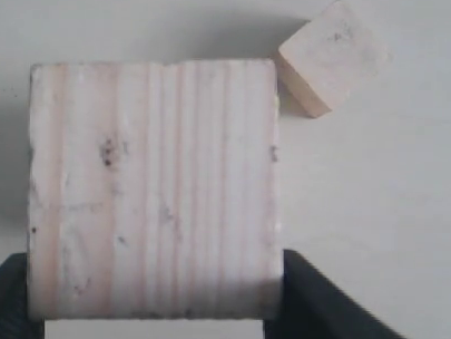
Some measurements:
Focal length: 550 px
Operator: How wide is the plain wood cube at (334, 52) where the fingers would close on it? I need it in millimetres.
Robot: 47
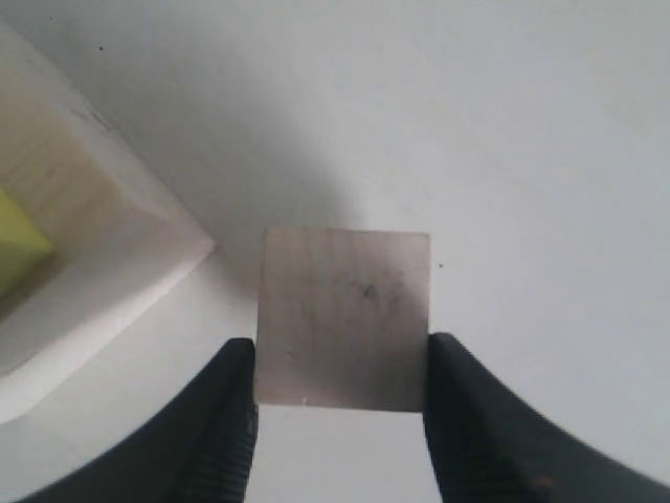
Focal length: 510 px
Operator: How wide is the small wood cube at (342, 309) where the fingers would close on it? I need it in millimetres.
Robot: 36
